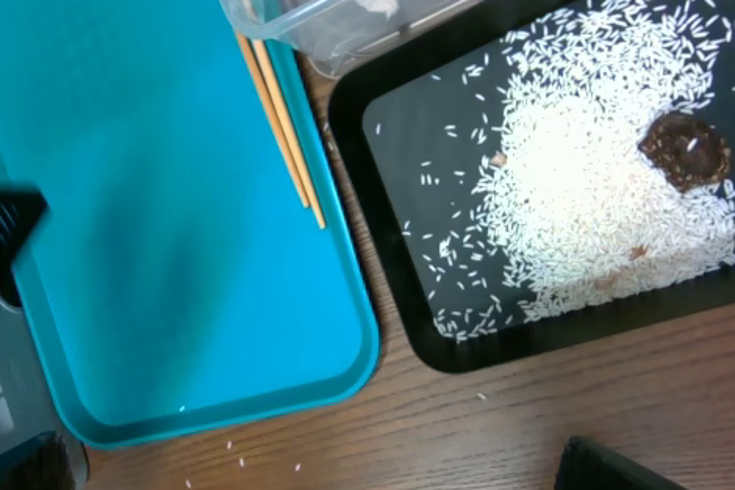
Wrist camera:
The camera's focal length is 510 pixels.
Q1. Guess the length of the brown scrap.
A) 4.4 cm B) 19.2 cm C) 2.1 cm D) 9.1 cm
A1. A

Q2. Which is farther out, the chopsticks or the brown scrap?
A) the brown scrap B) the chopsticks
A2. B

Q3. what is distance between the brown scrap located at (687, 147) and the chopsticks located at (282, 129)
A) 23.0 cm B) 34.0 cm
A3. A

